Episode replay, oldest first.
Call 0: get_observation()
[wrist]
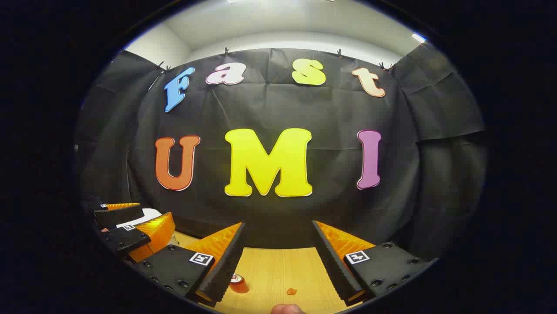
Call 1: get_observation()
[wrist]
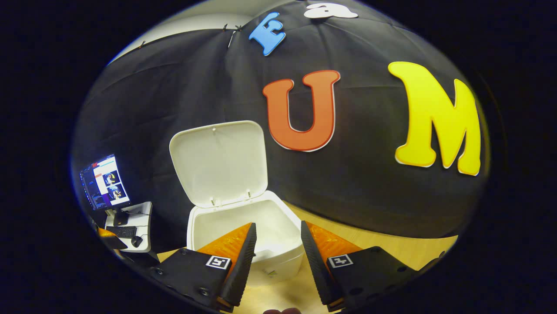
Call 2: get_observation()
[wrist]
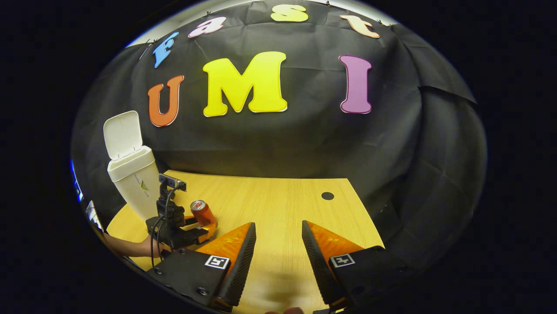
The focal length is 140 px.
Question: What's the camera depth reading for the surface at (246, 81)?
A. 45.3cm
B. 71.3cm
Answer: A

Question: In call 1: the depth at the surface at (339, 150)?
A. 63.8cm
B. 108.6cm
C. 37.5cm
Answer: C

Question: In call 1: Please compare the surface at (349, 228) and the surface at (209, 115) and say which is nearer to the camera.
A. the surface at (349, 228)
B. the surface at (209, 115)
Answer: A

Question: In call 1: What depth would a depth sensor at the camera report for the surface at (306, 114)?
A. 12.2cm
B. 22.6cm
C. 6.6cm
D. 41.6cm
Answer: D

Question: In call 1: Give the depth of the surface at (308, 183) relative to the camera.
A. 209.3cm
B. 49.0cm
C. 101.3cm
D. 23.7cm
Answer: B

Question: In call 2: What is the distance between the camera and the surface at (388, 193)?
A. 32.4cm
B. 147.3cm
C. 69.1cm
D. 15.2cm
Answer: C

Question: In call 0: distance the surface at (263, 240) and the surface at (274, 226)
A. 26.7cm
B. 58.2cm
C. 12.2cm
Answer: C

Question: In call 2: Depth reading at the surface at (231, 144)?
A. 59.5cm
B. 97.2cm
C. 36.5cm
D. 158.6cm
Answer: A

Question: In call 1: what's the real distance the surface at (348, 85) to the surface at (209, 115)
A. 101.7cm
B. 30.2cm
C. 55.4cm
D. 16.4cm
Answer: C

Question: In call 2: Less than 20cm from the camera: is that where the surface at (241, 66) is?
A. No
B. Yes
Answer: A

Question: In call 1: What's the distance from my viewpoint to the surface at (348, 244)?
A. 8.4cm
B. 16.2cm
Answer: A

